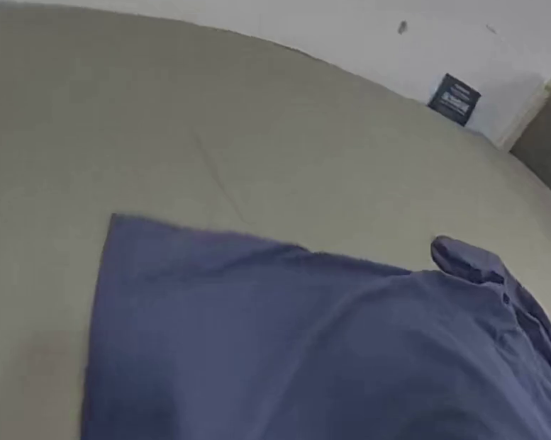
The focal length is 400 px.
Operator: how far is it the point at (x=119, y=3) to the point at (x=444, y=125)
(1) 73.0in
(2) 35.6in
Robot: 2
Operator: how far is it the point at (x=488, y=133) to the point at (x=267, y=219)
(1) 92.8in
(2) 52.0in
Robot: 2
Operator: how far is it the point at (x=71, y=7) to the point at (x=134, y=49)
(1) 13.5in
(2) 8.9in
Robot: 1
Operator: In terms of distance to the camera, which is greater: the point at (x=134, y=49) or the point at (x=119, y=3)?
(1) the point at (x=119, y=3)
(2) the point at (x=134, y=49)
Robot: 1
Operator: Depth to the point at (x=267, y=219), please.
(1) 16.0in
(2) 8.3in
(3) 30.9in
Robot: 1
